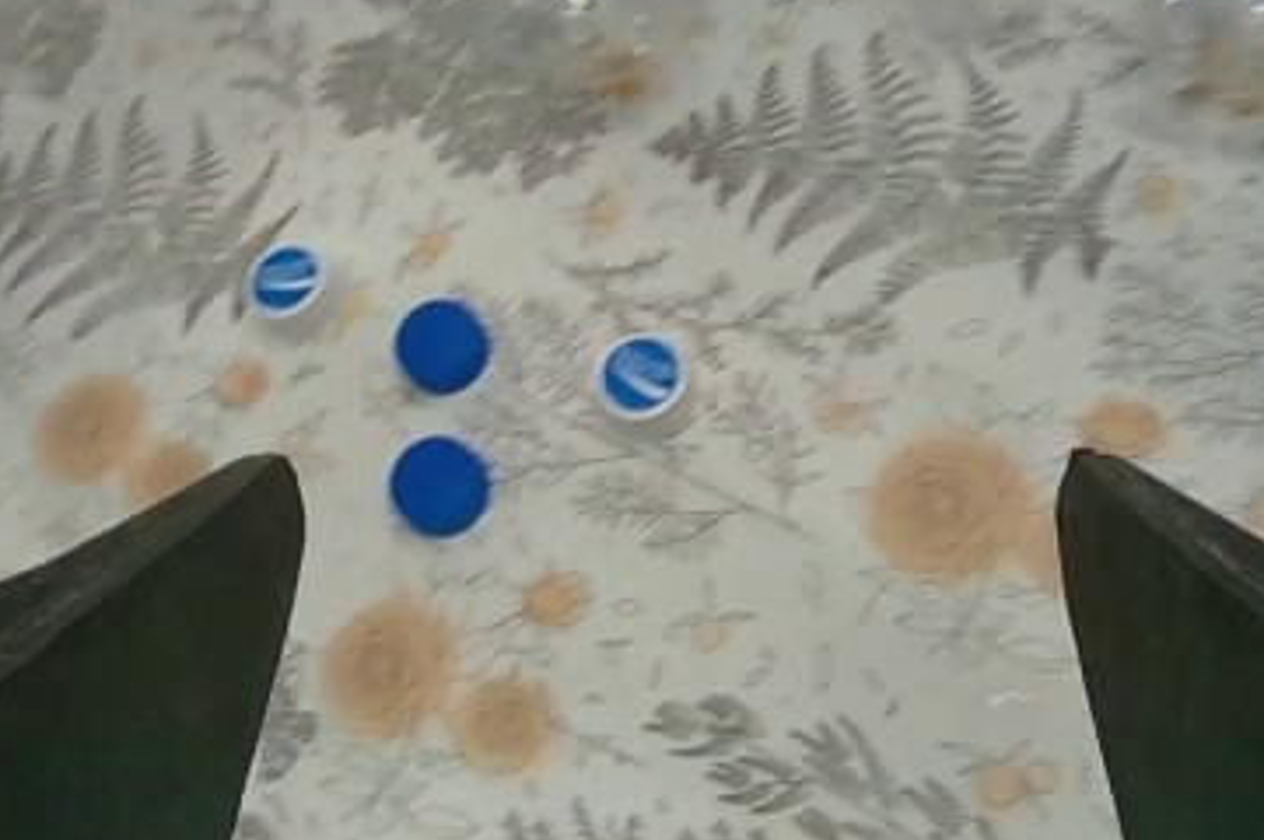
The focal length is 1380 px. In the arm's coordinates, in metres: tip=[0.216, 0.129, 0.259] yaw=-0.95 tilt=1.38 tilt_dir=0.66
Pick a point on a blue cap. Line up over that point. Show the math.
Blue cap: pixel (435, 484)
Going straight down, the gripper lands at: (882, 822)
Offset right in the picture ≈ -0.130 m
Offset up in the picture ≈ 0.099 m
Picture right, in the arm's axes = (cos(yaw), sin(yaw)) = (cos(-0.95), sin(-0.95)) = (0.582, -0.813)
Picture up, in the arm's axes = (-sin(yaw), cos(yaw)) = (0.813, 0.582)
Move = offset right · picture right + offset up · picture up = -0.130 · (0.582, -0.813) + 0.099 · (0.813, 0.582) = (0.005, 0.163) m
Target = tip + move = (0.216, 0.129) + (0.005, 0.163) = (0.221, 0.292) m
Distance to move = √(0.005² + 0.163²) = 0.163 m
Lined up before the move (within 0.02 m)? 0.163 ≥ 0.02, so no
